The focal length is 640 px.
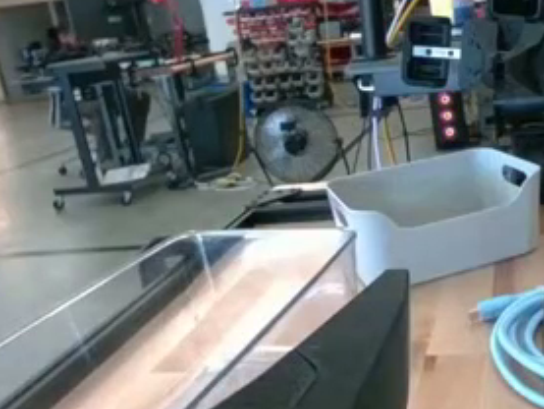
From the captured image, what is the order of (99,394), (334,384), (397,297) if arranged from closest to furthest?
1. (334,384)
2. (397,297)
3. (99,394)

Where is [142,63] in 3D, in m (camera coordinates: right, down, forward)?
(-0.728, -0.824, 3.961)

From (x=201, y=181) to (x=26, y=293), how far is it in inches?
43.42

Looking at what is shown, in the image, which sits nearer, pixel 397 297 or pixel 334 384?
pixel 334 384

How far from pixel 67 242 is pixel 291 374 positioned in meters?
3.385

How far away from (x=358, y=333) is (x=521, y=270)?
384mm

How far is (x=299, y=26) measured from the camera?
365.7cm

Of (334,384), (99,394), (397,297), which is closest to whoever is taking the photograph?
(334,384)

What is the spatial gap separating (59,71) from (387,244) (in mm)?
3541

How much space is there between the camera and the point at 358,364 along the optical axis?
7.2 cm

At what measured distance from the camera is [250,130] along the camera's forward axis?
12.571 feet

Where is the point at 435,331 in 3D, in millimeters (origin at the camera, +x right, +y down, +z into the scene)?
(103, 81, 395)

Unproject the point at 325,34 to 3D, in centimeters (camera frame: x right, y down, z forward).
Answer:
(31.1, -98.2, 368.3)

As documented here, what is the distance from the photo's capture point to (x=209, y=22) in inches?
163.76

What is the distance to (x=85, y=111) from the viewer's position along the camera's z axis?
3.872 meters

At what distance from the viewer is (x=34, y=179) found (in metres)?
4.499

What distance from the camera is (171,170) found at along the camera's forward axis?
12.981ft

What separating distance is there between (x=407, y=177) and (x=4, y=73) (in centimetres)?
470.4

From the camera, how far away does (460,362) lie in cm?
35.9

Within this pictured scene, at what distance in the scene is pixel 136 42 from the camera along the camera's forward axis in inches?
159.67

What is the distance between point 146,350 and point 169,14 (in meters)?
3.749
